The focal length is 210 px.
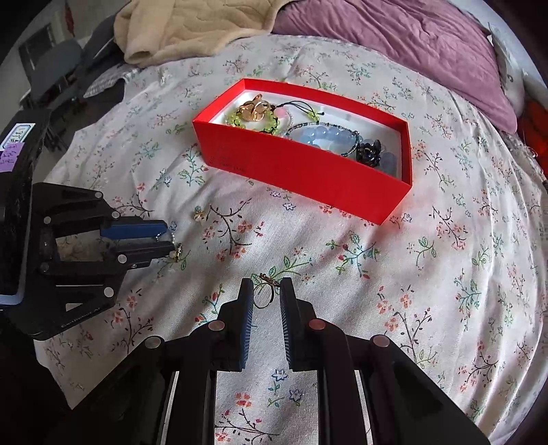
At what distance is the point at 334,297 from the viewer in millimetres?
137

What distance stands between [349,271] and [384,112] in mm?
153

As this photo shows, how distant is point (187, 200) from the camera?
181 mm

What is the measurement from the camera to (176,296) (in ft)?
0.458

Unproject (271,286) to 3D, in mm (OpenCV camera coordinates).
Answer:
(3, 39, 144)

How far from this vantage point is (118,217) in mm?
139

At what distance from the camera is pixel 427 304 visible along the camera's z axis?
12.3cm

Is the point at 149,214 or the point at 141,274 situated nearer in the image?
the point at 141,274

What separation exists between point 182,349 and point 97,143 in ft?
1.322

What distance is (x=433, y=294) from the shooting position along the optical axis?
0.125 metres

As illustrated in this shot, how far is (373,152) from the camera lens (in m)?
0.143

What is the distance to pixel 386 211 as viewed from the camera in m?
0.148

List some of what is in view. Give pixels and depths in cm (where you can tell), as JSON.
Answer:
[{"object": "small gold earring", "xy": [198, 213], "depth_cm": 17.3}, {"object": "beige blanket", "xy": [192, 24]}, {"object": "thin gold ring", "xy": [263, 296]}, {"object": "red open box", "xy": [308, 170], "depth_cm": 15.2}, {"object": "floral bedspread", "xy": [445, 274], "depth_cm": 13.2}, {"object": "purple pillow", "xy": [393, 37]}]

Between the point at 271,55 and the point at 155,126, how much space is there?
9.87 inches

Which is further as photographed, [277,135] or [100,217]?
[277,135]

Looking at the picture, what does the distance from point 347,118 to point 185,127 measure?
0.625ft

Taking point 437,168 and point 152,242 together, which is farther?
point 437,168

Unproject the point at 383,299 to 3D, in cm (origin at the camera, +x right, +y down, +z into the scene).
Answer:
(8.3, 4.9, 12.9)
